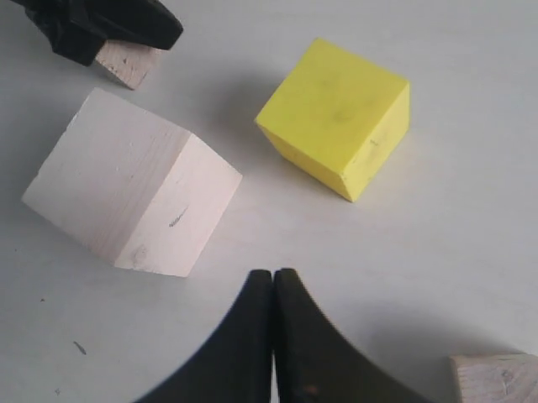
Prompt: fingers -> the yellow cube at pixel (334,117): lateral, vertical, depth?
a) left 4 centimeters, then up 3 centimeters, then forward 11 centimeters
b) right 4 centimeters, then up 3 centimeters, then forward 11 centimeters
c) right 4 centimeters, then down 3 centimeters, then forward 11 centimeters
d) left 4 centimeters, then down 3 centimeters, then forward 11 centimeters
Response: b

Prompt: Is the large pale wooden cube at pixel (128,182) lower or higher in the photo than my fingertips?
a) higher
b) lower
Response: a

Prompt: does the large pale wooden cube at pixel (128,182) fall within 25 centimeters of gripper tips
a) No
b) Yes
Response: b

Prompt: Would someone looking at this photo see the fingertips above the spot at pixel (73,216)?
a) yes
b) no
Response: b

